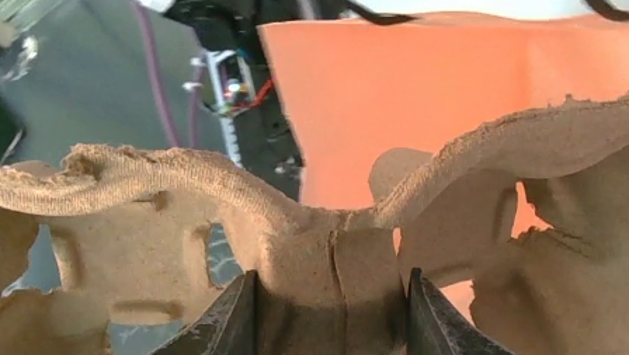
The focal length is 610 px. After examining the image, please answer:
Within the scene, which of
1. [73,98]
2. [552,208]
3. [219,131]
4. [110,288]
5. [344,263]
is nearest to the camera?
[344,263]

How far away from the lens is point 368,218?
0.12m

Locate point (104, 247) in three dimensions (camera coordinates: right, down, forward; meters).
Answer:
(-0.048, 0.016, 0.140)

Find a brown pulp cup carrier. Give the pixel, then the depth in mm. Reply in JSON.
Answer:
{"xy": [302, 243], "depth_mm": 124}

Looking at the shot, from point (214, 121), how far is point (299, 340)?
527 millimetres

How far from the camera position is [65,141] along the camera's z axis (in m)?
0.76

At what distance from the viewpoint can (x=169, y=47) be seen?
0.70m

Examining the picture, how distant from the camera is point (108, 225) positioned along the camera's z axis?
13.5cm

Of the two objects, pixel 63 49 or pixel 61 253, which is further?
pixel 63 49

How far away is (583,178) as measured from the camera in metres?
0.16

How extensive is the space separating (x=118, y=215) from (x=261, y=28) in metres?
0.29

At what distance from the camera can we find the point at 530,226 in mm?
177

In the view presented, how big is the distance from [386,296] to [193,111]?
1.825 feet

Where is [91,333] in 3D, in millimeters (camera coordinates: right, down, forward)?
(-59, 41, 160)

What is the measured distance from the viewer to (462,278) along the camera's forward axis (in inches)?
6.59

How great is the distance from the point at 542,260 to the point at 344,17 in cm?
45.2

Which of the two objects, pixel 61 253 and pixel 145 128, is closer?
pixel 61 253

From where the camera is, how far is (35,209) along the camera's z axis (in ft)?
0.38
